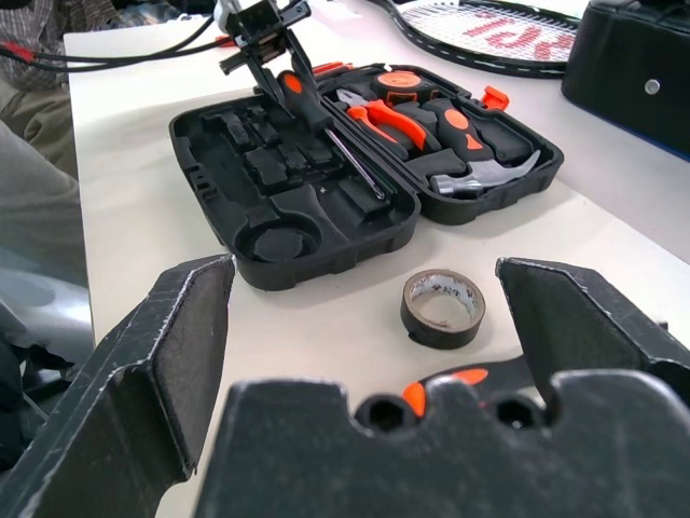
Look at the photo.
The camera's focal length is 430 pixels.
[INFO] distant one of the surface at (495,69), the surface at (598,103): the surface at (495,69)
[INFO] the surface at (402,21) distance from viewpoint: 65.1cm
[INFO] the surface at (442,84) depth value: 45.6cm
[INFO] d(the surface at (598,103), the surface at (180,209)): 44.8cm
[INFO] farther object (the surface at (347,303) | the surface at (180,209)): the surface at (180,209)
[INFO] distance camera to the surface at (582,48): 46.8cm
